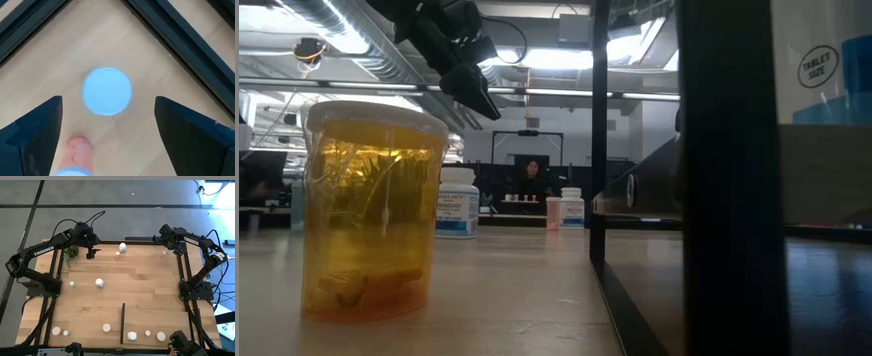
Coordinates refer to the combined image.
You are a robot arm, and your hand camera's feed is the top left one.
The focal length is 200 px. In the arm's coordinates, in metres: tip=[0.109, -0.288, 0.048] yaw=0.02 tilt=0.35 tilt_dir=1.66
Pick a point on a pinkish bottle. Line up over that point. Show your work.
Pinkish bottle: pixel (75, 157)
Where the gripper would land: (113, 103)
Offset right in the picture ≈ -0.025 m
Offset up in the picture ≈ -0.049 m
Picture right, in the arm's axes = (cos(yaw), sin(yaw)) = (cos(0.02), sin(0.02)) = (1.000, 0.020)
Picture up, in the arm's axes = (-sin(yaw), cos(yaw)) = (-0.020, 1.000)
Move = offset right × picture right + offset up × picture up = -0.025 × (1.000, 0.020) + (-0.049) × (-0.020, 1.000) = (-0.024, -0.050) m
New position = tip + move = (0.109, -0.288) + (-0.024, -0.050) = (0.085, -0.338) m
Distance to move = √((-0.024)² + (-0.050)²) = 0.055 m
Lined up before moving (within 0.02 m)? 0.055 ≥ 0.02, so no
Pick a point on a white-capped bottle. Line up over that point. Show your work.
White-capped bottle: pixel (107, 90)
Where the gripper would land: (113, 103)
Offset right in the picture ≈ -0.003 m
Offset up in the picture ≈ 0.007 m
Picture right, in the arm's axes = (cos(yaw), sin(yaw)) = (cos(0.02), sin(0.02)) = (1.000, 0.020)
Picture up, in the arm's axes = (-sin(yaw), cos(yaw)) = (-0.020, 1.000)
Move = offset right × picture right + offset up × picture up = -0.003 × (1.000, 0.020) + 0.007 × (-0.020, 1.000) = (-0.003, 0.007) m
New position = tip + move = (0.109, -0.288) + (-0.003, 0.007) = (0.106, -0.281) m
Distance to move = √((-0.003)² + 0.007²) = 0.008 m
Lined up before moving (within 0.02 m)? 0.008 < 0.02, so yes
